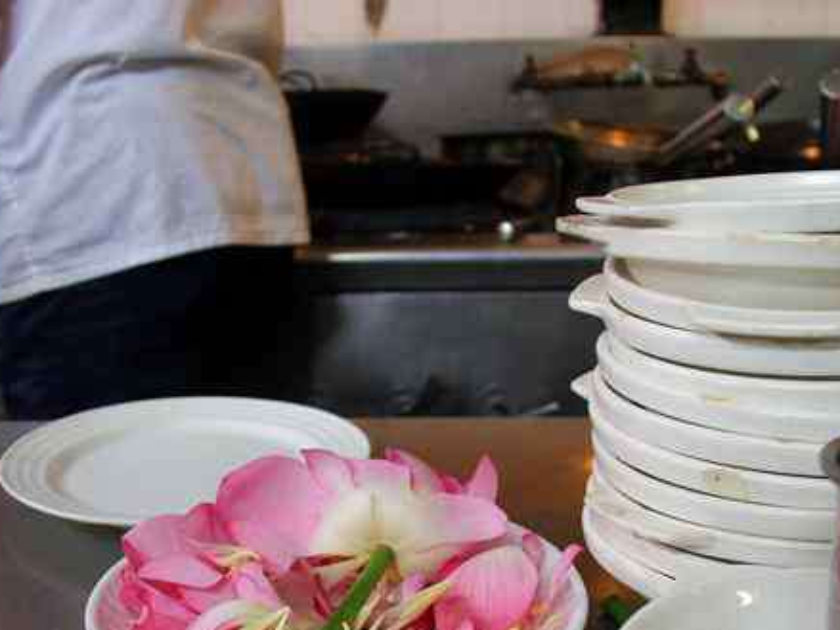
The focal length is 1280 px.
Q1. Find which of the dark trousers at (144, 332) and the white plate holding flower at (284, 600) lies farther from the camera.
A1. The dark trousers.

Q2. I want to know how far the white plate holding flower at (284, 600) is from the spot at pixel (176, 54). (in m)
A2. About 0.86 m.

Q3. Depth estimate for the spot at pixel (467, 359), please. (in m)
A3. About 1.83 m.

Q4. Along the viewing direction, how far away is the spot at pixel (16, 284)? (in m)
A4. About 1.49 m.

Q5. So how much further back is the spot at pixel (176, 54) than the spot at pixel (712, 621), then? (in m)
A5. About 0.72 m.

